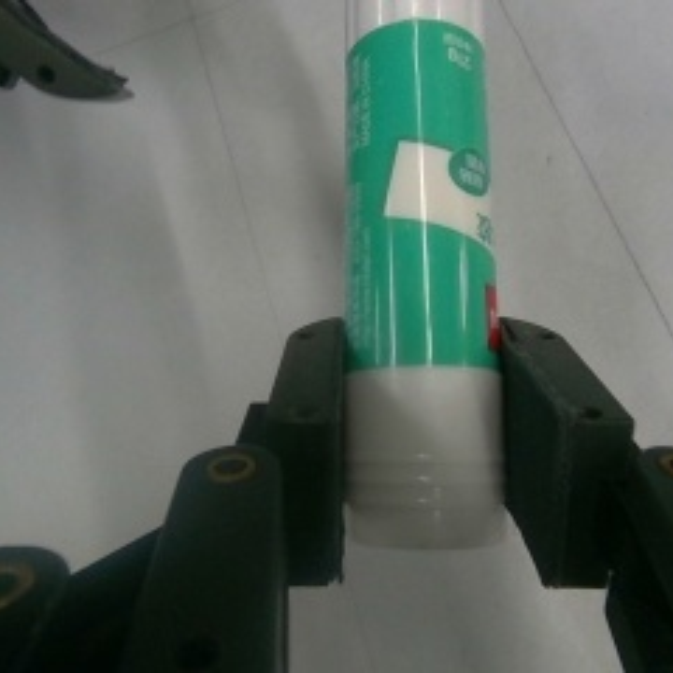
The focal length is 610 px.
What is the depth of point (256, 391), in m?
0.158
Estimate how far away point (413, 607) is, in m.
0.137
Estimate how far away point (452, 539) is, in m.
0.075
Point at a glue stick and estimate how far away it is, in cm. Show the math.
Location: (422, 318)
Opposite edges: (349, 275), (495, 272)
Apparent span = √((495 − 349)² + (275 − 272)²) = 146 px
Physical span ≈ 1.9 cm
Distance from the camera = focal length × physical span ÷ apparent span = 610 × 1.9 ÷ 146 = 7.9 cm
